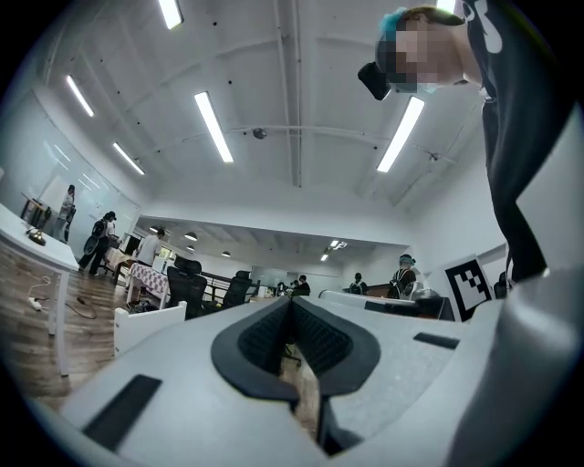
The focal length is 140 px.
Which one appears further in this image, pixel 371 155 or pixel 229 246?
pixel 229 246

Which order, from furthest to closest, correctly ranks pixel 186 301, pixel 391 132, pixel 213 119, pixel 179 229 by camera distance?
pixel 179 229
pixel 391 132
pixel 213 119
pixel 186 301

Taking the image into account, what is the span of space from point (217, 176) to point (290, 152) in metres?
2.44

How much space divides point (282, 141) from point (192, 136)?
7.168 ft

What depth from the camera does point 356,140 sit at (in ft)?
6.91

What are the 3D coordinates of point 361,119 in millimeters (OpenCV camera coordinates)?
(1200, -1862, 1765)

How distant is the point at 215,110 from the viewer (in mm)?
1939

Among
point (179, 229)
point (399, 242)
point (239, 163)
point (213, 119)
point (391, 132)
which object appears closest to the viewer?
point (213, 119)

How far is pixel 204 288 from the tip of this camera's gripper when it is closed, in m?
1.64

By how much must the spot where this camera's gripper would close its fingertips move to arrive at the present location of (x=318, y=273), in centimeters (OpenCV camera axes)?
(111.4, 161.4, 501.5)

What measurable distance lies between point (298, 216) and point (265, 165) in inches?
58.59

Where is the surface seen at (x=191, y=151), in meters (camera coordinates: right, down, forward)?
(-2.574, -2.050, 2.842)

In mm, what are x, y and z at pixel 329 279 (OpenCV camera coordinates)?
(1549, 1919, 5047)

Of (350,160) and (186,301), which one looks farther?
(350,160)

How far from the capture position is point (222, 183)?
3587 millimetres

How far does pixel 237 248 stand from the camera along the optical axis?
5443 millimetres

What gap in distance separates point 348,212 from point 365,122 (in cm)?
188.6

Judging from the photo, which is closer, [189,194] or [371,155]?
[371,155]

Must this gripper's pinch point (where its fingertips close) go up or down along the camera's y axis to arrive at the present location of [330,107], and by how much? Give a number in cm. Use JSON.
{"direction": "up", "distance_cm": 201.9}

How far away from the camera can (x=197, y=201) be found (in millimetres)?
3420

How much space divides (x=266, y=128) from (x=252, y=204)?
1.83m

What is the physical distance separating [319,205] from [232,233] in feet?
12.49

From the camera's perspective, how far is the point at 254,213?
10.305 ft

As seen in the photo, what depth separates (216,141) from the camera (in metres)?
1.78

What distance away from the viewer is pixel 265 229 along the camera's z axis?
298.4 centimetres

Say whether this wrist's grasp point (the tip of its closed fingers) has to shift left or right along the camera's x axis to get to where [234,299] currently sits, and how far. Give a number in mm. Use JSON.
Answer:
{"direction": "left", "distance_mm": 966}

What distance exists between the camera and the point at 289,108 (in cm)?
175.6
